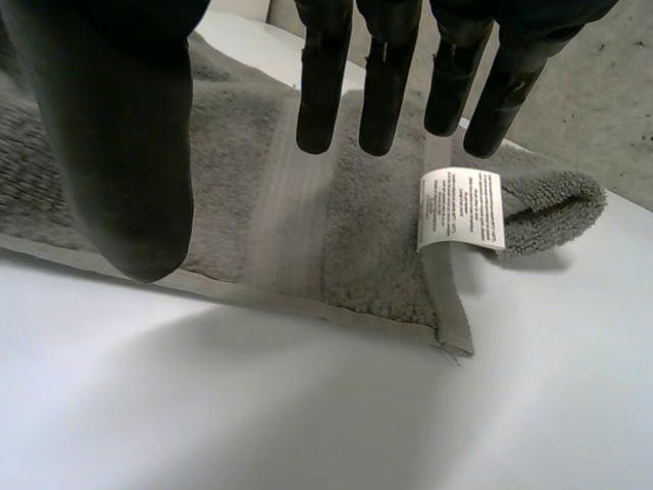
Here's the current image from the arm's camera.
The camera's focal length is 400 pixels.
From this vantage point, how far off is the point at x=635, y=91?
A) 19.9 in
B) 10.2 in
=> A) 19.9 in
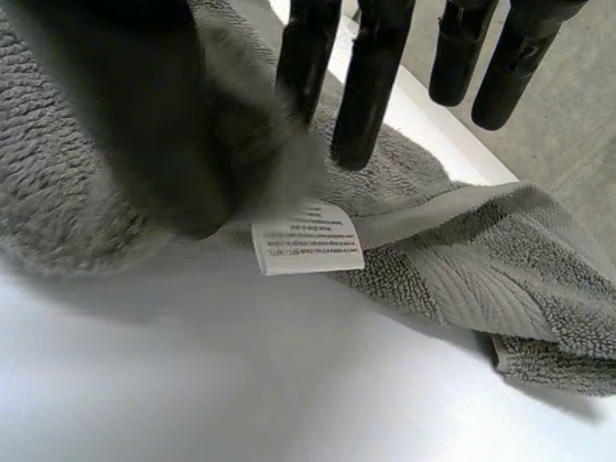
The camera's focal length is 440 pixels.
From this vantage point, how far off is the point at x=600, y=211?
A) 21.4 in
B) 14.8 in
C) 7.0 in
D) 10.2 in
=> A) 21.4 in
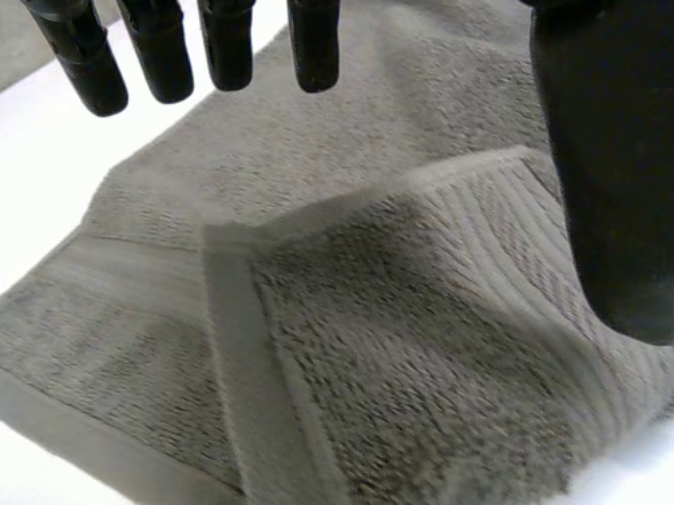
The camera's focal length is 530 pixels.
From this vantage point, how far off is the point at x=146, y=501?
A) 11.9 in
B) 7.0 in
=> B) 7.0 in
